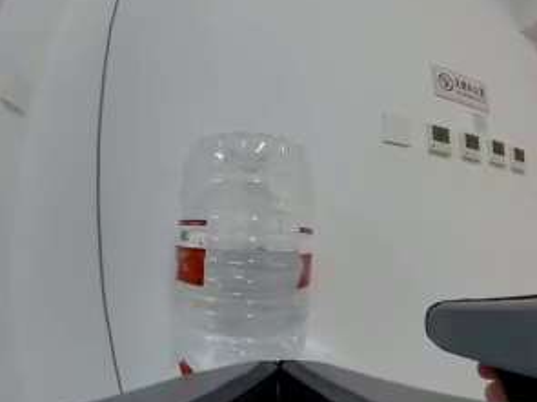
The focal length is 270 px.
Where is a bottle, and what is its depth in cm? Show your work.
Location: (243, 257)
Edges: (175, 250), (310, 256)
Apparent span = sqrt((310 - 175)^2 + (256 - 250)^2) = 135 px
Real span ≈ 22.0 cm
Distance = focal length * real span / apparent span = 270 * 22.0 / 135 = 44.0 cm
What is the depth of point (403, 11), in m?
0.787
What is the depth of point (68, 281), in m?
0.548
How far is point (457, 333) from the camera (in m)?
0.114
